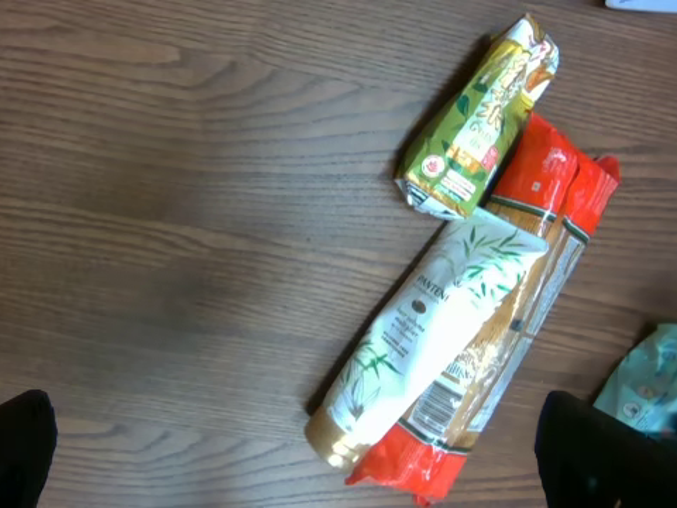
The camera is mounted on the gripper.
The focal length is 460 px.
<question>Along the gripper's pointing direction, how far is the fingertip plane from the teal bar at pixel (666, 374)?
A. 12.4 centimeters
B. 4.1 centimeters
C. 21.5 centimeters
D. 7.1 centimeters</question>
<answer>C</answer>
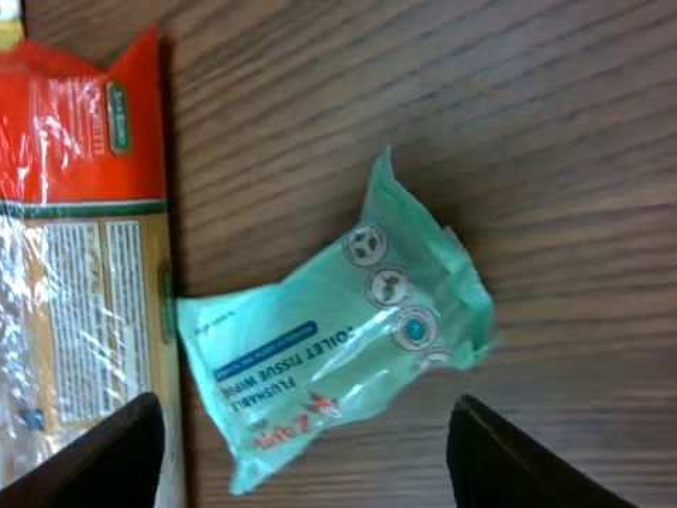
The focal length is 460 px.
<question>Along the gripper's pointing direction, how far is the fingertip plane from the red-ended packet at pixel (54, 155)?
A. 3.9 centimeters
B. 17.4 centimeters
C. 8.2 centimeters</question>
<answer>C</answer>
